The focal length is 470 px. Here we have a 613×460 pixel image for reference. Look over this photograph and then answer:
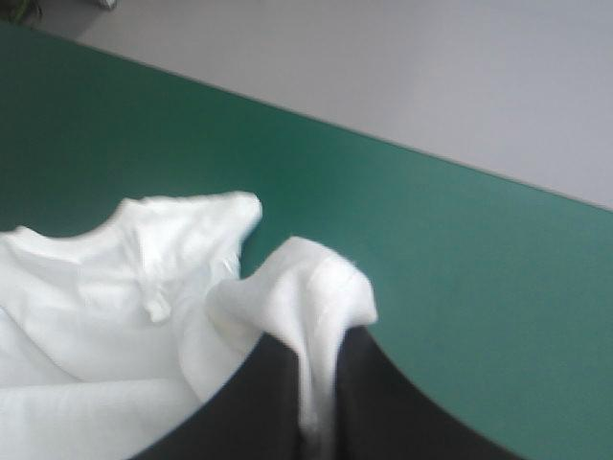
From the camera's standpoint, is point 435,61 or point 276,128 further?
point 435,61

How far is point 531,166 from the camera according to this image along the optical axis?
1.425 metres

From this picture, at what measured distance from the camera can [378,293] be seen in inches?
21.20

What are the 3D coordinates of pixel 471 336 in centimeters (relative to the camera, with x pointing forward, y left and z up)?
(51.1, -17.8, -13.9)

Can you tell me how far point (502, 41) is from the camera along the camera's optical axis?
1.773 m

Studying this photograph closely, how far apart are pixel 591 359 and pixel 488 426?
138mm

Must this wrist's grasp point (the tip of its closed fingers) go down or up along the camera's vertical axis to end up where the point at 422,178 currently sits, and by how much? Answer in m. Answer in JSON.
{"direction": "up", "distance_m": 0.071}

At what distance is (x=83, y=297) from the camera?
0.519m

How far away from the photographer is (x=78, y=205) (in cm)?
60.6

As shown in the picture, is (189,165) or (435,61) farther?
(435,61)

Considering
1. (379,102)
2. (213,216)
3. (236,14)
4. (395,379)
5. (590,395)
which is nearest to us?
(395,379)

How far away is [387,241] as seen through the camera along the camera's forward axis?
0.579 metres

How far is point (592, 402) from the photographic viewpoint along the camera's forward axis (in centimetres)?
47.5

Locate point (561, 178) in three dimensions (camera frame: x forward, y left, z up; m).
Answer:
(1.398, -0.750, 0.085)

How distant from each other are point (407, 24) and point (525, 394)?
1.632m

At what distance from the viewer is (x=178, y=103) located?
0.716 meters

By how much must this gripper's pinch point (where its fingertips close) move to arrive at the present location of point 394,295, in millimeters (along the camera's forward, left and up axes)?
(415, -99, -68)

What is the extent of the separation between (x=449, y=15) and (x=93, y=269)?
1752 millimetres

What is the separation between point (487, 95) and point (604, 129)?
372 millimetres

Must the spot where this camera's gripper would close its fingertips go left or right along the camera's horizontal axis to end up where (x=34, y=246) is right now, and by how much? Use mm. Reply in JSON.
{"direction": "left", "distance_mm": 309}

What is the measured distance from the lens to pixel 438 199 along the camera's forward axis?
61.5 centimetres

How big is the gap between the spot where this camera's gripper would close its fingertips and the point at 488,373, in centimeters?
43.4

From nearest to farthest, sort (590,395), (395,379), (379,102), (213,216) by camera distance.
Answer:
(395,379) < (590,395) < (213,216) < (379,102)

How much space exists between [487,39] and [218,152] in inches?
58.38

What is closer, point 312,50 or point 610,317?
point 610,317

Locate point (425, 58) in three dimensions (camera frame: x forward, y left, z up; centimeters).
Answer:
(172.5, -43.6, 54.0)

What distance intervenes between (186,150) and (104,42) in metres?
1.554
